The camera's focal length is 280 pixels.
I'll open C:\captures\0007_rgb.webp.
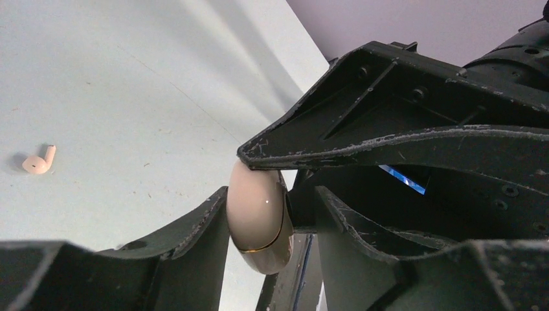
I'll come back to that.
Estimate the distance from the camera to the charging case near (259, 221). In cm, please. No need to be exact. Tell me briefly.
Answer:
The camera is 11 cm from the charging case near (259, 221).
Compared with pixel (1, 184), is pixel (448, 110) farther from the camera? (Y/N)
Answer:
N
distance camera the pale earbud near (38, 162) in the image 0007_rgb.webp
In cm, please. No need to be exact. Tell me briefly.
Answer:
About 25 cm from the camera.
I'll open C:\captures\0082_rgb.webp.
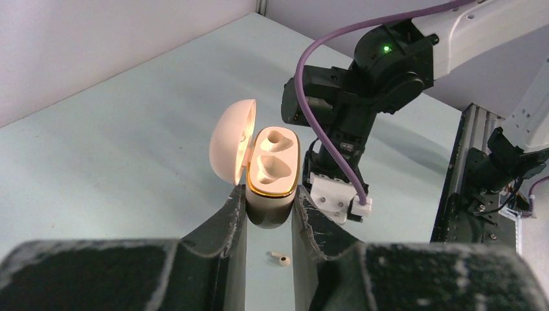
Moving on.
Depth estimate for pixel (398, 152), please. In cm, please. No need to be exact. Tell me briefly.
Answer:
I'd estimate 61 cm.
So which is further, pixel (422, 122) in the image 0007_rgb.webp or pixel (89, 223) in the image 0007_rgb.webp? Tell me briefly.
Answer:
Pixel (89, 223) in the image 0007_rgb.webp is more distant.
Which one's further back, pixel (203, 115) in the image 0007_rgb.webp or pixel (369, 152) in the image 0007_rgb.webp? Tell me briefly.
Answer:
Pixel (203, 115) in the image 0007_rgb.webp, it's more distant.
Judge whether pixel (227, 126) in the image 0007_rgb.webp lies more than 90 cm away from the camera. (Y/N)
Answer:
N
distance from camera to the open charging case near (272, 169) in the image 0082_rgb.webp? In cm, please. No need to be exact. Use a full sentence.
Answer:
The camera is 13 cm from the open charging case near (272, 169) in the image 0082_rgb.webp.
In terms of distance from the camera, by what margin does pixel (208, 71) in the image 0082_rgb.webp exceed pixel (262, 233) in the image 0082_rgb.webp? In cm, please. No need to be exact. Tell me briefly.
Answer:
24 cm farther.
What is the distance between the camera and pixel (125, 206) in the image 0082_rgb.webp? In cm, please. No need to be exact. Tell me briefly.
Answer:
Around 42 cm.
